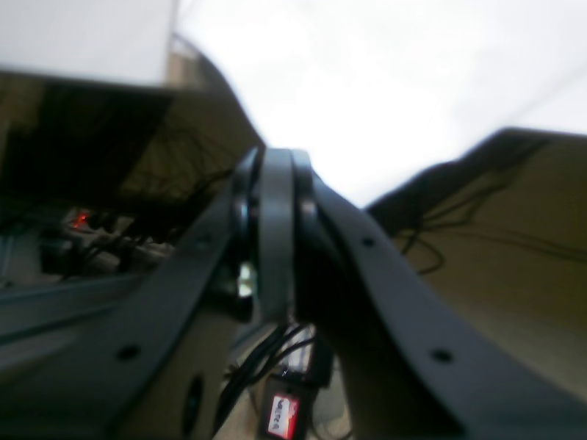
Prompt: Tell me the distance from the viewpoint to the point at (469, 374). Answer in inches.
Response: around 2.2 inches

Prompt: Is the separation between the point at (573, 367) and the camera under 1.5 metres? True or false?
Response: true

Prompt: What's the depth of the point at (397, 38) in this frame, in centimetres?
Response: around 17.0 centimetres

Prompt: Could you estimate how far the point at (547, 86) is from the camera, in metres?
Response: around 0.164 metres

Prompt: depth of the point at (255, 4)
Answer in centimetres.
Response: around 17.2 centimetres

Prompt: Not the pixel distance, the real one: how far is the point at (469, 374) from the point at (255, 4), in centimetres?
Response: around 16.8 centimetres

